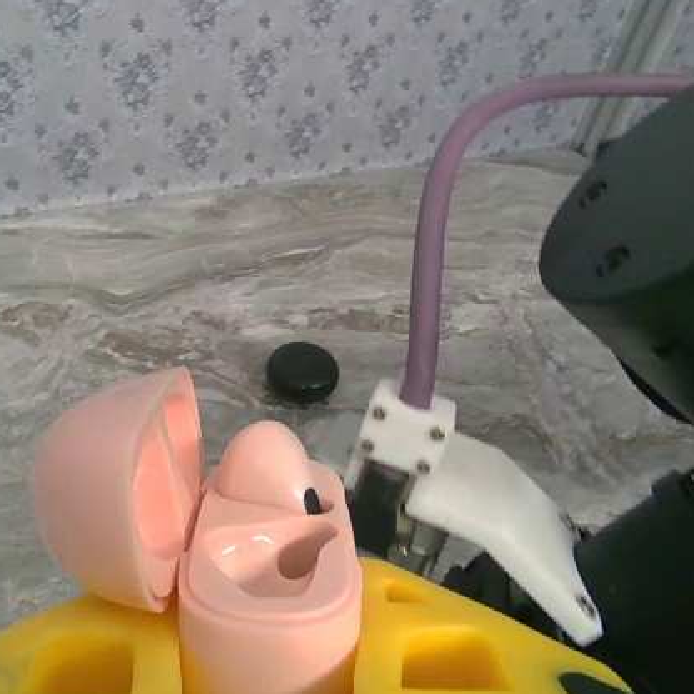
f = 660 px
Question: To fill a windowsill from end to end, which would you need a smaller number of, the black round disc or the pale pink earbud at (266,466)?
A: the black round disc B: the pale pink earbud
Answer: A

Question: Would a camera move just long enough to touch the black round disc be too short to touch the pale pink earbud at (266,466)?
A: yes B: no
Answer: B

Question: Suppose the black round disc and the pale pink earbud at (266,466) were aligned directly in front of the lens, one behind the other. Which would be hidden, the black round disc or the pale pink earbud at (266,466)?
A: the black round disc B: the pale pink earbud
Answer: A

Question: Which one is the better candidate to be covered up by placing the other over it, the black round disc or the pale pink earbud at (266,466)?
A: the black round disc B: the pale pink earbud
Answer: B

